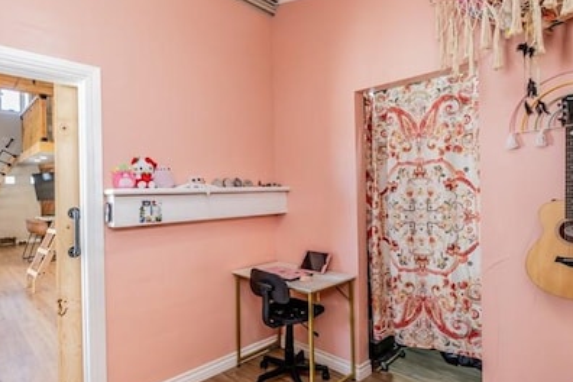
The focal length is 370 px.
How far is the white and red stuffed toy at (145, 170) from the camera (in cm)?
233.6
